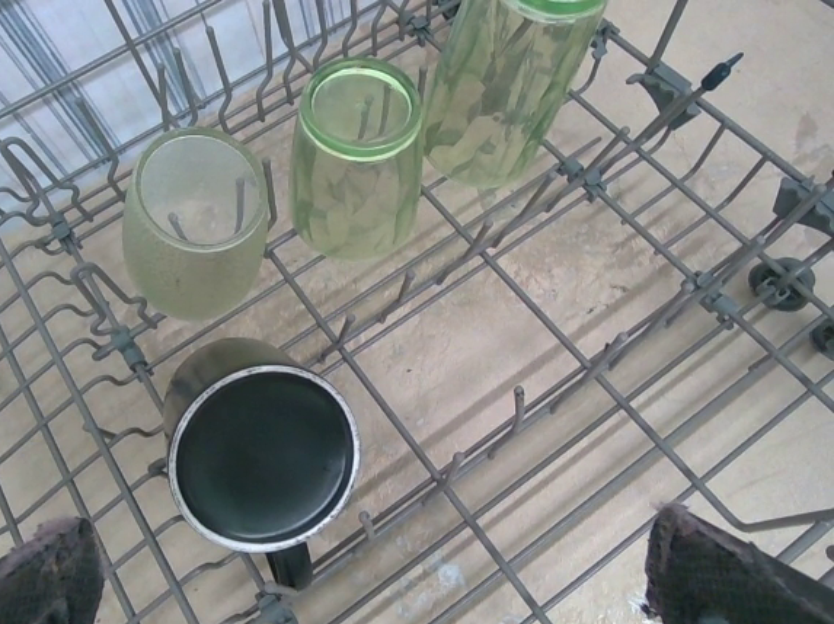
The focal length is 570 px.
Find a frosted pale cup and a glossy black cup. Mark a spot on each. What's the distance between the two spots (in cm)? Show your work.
Frosted pale cup: at (194, 221), depth ≈ 24.4 cm
Glossy black cup: at (262, 454), depth ≈ 23.6 cm
Gap across the image ≈ 10.3 cm
Depth gap = 24.4 − 23.6 = 0.8 cm
Total distance = √(gap across the image² + depth gap²) = √(10.3² + 0.8²) = 10.3 cm
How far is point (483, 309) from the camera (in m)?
0.38
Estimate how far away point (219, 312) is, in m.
0.34
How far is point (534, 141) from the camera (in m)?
0.34
